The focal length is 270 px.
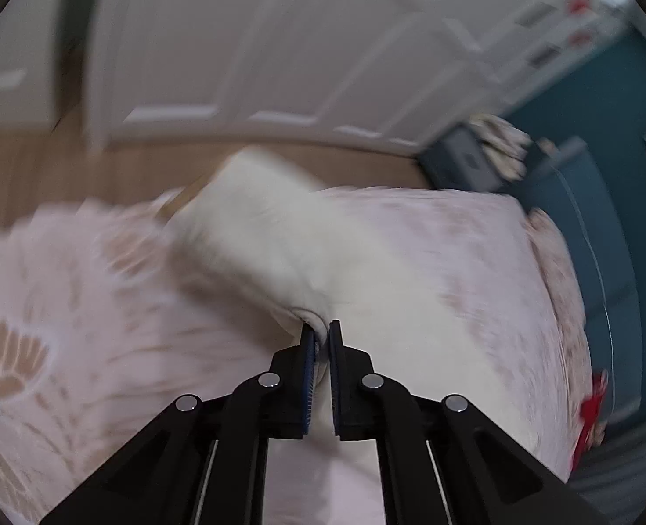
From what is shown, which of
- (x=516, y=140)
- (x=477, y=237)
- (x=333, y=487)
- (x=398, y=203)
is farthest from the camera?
(x=516, y=140)

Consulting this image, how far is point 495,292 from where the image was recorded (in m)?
0.368

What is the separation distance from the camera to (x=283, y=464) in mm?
110

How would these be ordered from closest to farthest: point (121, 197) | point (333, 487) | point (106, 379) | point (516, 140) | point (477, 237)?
point (106, 379) → point (333, 487) → point (477, 237) → point (121, 197) → point (516, 140)

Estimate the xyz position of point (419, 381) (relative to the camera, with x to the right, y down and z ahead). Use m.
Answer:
(0.075, 0.092, 0.187)

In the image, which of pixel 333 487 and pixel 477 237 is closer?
pixel 333 487

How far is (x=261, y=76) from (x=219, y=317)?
2.406 ft

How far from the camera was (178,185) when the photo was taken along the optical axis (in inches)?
26.14

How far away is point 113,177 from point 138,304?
0.704 m

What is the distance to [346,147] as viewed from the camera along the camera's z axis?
3.781ft

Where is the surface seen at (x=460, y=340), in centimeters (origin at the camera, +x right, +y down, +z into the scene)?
(14.0, 8.0, 24.4)

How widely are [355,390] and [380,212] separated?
0.634 ft

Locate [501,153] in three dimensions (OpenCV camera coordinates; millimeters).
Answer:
(1002, -604, 1191)

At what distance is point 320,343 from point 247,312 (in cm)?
4.8

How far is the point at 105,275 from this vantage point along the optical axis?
9.7 centimetres

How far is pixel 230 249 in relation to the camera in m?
0.129

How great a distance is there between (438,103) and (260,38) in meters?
0.915

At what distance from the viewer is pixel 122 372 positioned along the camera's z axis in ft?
0.284

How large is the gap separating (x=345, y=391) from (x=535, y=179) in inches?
65.57

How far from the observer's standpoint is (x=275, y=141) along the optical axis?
0.922 m

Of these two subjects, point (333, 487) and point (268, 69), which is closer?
point (333, 487)

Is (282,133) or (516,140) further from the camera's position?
(516,140)

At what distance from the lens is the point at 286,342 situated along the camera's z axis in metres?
0.144
